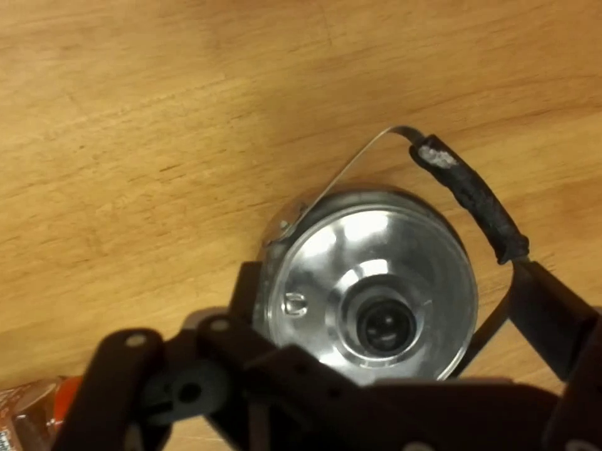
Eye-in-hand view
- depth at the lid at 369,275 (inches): 8
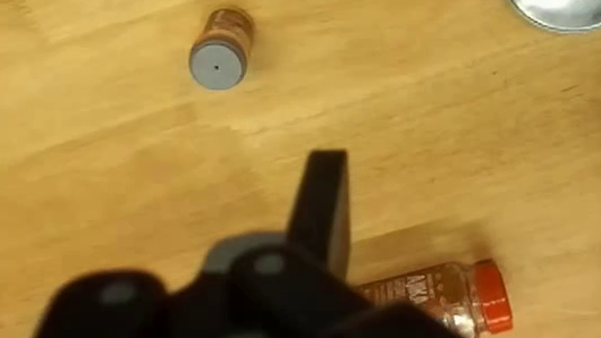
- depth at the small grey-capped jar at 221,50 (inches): 17
